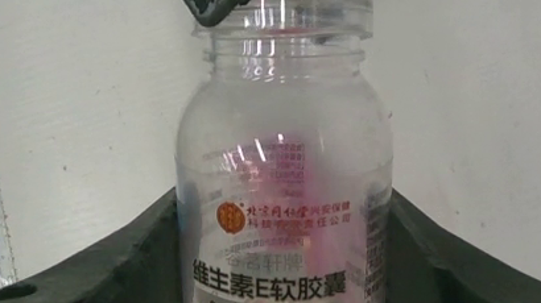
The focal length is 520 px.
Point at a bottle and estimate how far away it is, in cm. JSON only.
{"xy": [284, 135], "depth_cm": 10.4}
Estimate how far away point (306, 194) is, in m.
0.105
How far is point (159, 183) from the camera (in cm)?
30.5
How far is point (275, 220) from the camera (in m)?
0.105
